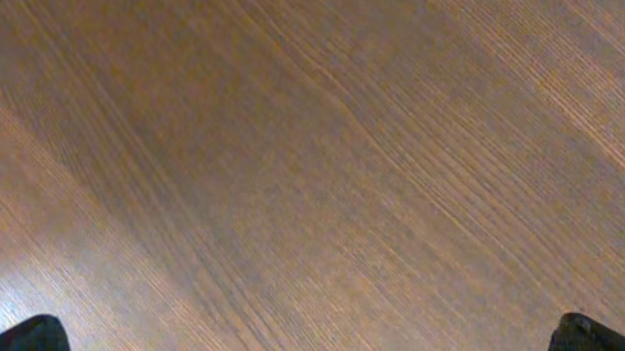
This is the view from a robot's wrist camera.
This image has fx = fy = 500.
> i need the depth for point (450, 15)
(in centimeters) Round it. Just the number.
36
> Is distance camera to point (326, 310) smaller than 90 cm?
yes
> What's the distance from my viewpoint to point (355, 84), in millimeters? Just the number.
363
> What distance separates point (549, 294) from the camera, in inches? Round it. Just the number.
13
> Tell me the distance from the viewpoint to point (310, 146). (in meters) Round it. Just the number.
0.36
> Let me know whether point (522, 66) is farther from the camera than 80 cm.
no
